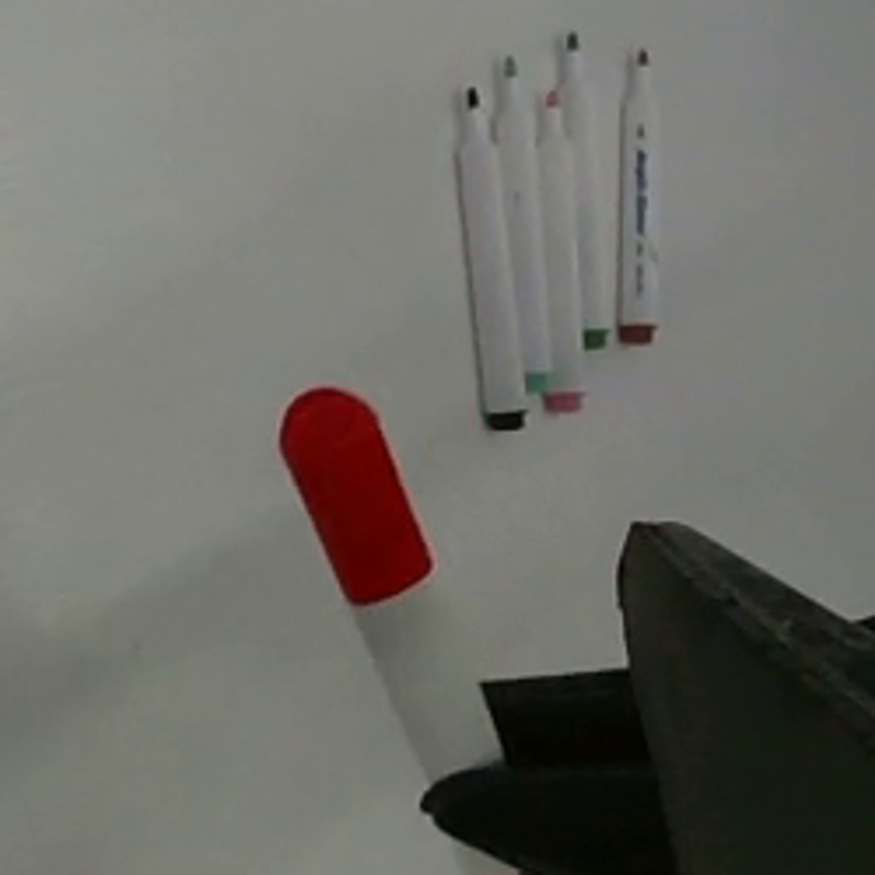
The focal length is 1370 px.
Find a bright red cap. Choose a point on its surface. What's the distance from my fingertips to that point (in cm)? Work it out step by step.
Where the fingertips would meet: at (249, 544), depth ≈ 14.9 cm
Bright red cap: at (337, 453), depth ≈ 16.8 cm
Ahead = object depth − fingertip depth = 16.8 − 14.9 = 1.9 cm
Right of the fingertips ≈ 1.0 cm
Down from the fingertips ≈ -0.9 cm
Straight-line distance = √(ahead² + right² + down²) = √(1.9² + 1.0² + (-0.9)²) = 2.3 cm
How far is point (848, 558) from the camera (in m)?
0.626
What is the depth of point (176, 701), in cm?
35.6
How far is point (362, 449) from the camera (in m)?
0.169
